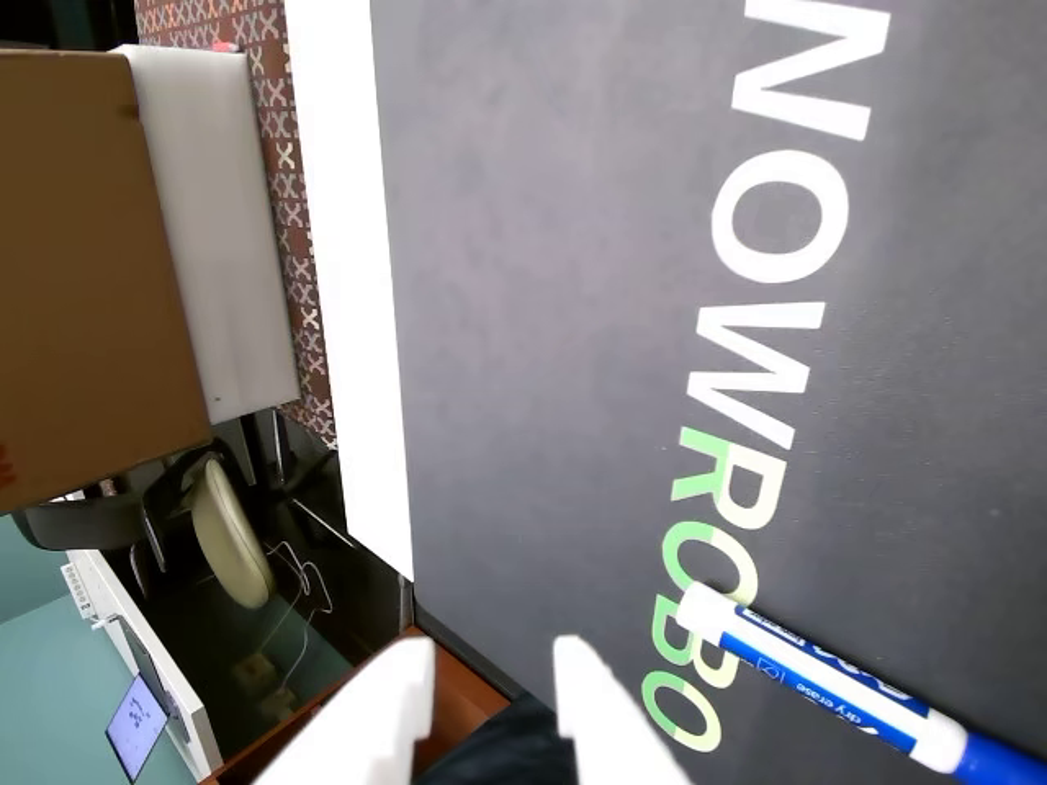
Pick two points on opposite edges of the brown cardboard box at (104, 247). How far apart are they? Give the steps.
Actual size ≈ 42.7 cm
Opposite edges: (104, 54), (104, 476)
Apparent size = 476 − 54 = 422 px
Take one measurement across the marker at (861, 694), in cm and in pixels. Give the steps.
Actual size ≈ 1.6 cm
Opposite edges: (848, 720), (871, 676)
Apparent size = √((871 − 848)² + (720 − 676)²) = 50 px
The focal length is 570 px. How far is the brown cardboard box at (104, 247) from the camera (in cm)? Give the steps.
Distance = focal length × actual size / apparent size = 570 × 42.7 / 422 = 57.7 cm
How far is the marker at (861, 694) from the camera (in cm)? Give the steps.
Distance = focal length × actual size / apparent size = 570 × 1.6 / 50 = 18.2 cm
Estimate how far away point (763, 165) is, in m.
0.17
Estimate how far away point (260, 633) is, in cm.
252.0
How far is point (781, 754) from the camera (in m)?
0.23
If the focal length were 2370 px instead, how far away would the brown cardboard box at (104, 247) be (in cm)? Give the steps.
Distance = focal length × actual size / apparent size = 2370 × 42.7 / 422 = 239.8 cm
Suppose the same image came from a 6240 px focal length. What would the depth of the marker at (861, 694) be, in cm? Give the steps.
Distance = focal length × actual size / apparent size = 6240 × 1.6 / 50 = 199.7 cm
